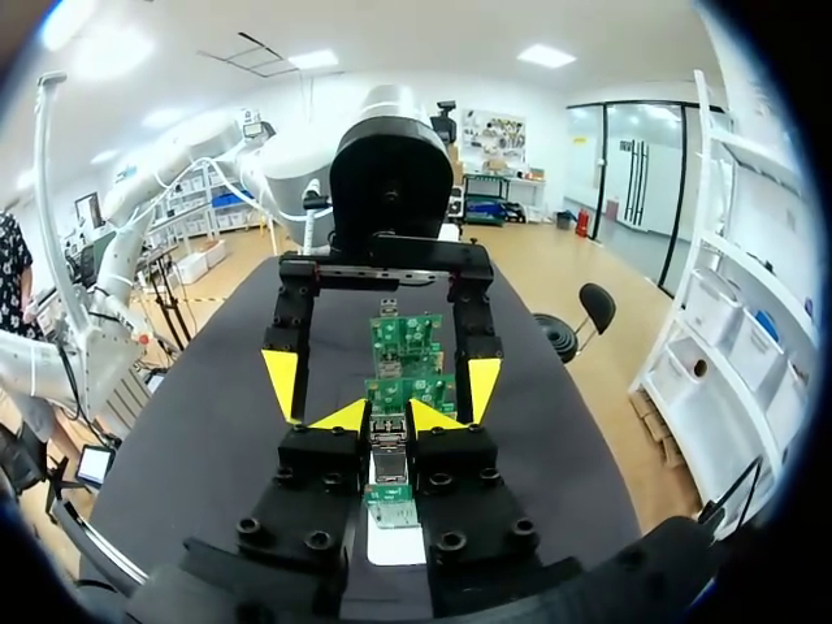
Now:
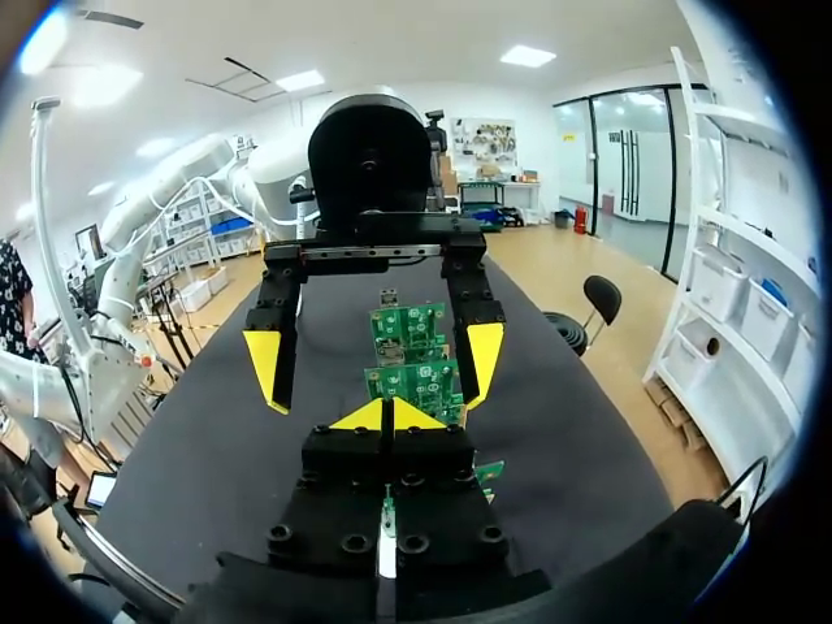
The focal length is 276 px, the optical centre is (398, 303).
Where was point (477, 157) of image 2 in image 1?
[485, 150]
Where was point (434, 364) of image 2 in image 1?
[429, 378]
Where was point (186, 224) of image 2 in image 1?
[187, 195]
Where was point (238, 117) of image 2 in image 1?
[247, 91]
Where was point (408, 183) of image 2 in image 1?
[426, 211]
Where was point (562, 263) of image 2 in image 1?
[560, 264]
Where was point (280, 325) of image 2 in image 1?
[297, 347]
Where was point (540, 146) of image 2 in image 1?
[549, 145]
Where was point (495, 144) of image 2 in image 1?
[505, 139]
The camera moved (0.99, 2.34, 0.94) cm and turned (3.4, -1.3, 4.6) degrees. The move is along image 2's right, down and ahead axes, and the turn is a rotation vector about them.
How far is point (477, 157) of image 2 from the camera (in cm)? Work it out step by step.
In image 1: (485, 150)
Lens distortion: too large to triangulate
Depth by eye ≈ 375.0 cm
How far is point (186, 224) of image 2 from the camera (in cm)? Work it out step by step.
In image 1: (187, 195)
Lens distortion: too large to triangulate
Depth by eye ≈ 392.2 cm
